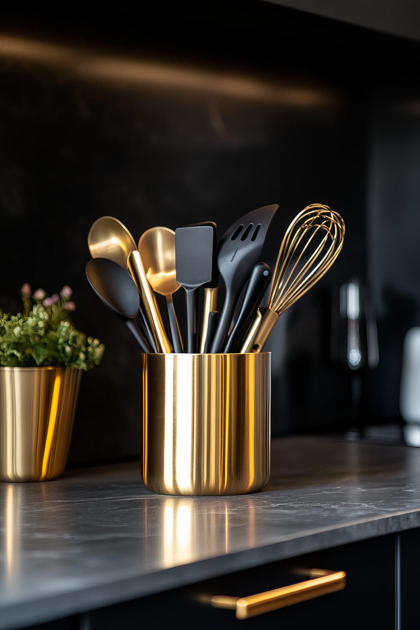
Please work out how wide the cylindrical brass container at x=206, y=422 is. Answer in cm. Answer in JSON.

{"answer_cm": 13.2}

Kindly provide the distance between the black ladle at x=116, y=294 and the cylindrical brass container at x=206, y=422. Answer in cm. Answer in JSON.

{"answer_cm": 16.2}

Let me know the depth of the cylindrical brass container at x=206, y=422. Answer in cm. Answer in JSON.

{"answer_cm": 108.4}

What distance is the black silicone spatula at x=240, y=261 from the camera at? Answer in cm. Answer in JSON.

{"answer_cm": 112.1}

